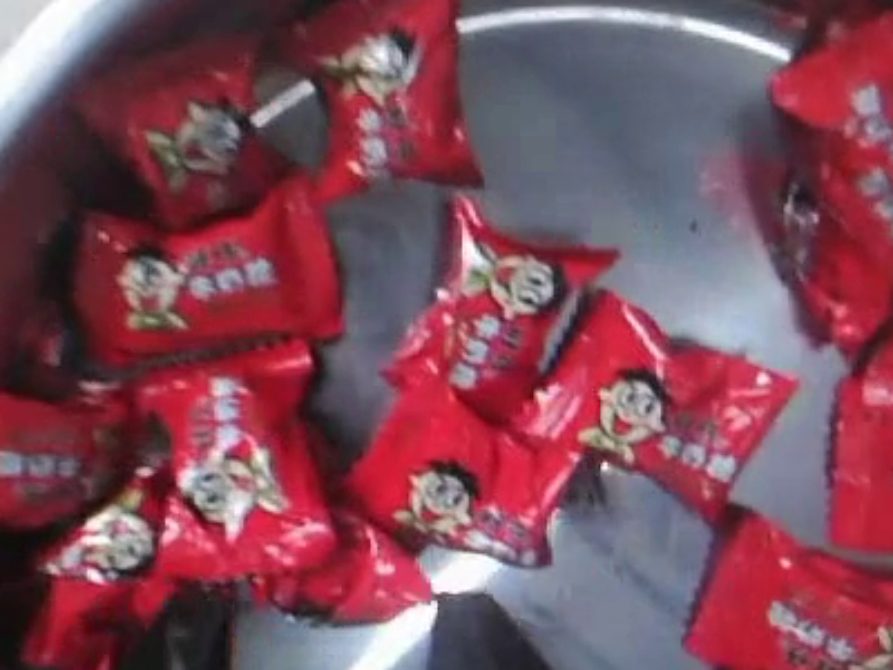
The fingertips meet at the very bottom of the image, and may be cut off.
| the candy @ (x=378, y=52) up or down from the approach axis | up |
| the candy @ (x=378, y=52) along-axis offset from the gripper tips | 76 mm |
